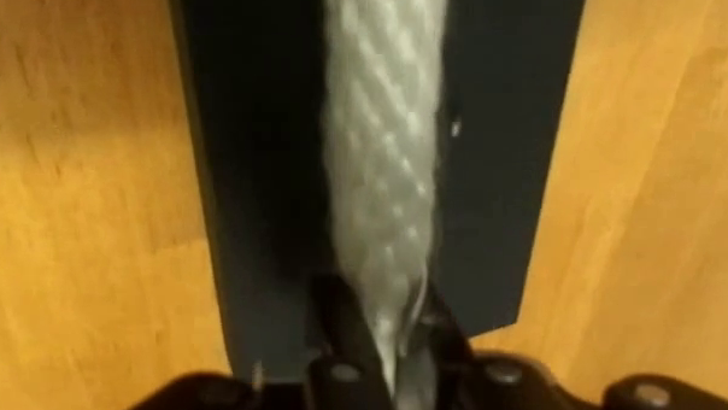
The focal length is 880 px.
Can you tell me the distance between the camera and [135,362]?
264mm

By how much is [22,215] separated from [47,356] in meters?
0.056

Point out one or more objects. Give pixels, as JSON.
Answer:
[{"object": "rope", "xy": [389, 81]}]

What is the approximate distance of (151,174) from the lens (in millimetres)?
219

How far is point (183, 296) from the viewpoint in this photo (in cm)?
25.3

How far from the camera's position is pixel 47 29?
0.599 ft

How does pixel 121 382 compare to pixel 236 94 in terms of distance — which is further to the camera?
pixel 121 382

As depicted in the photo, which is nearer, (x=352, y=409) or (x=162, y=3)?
(x=352, y=409)

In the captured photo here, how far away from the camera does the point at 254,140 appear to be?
0.148 m

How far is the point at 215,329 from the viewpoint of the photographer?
10.55 inches

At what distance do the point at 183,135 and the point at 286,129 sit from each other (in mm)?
74

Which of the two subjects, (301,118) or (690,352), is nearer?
(301,118)

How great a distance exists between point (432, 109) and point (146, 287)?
129 millimetres

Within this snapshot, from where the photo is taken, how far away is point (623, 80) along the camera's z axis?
262 millimetres

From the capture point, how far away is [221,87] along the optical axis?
139 mm

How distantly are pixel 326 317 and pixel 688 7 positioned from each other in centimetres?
15.3

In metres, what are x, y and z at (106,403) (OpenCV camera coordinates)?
(-0.082, 0.063, 0.272)

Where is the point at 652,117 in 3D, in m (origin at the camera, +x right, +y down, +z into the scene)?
(0.082, -0.025, 0.277)
